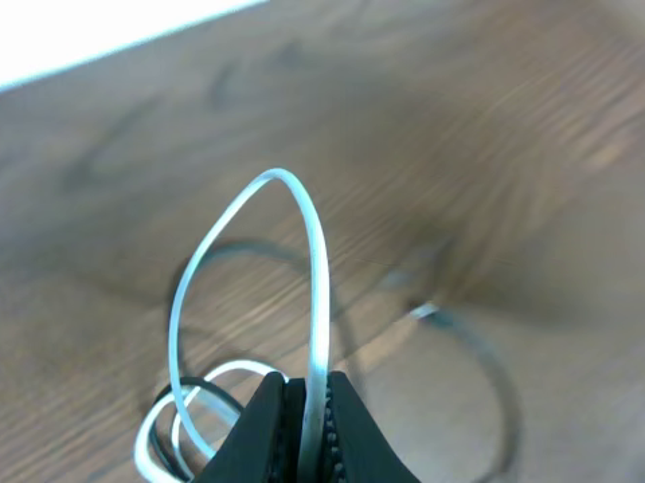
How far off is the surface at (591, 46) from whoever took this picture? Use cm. 55.5 cm
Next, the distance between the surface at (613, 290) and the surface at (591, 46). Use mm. 334 mm
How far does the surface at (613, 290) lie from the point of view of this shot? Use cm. 40.6 cm
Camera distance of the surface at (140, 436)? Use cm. 26.2 cm
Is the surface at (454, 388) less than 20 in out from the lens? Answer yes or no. yes
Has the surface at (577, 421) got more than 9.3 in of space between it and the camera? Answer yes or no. yes
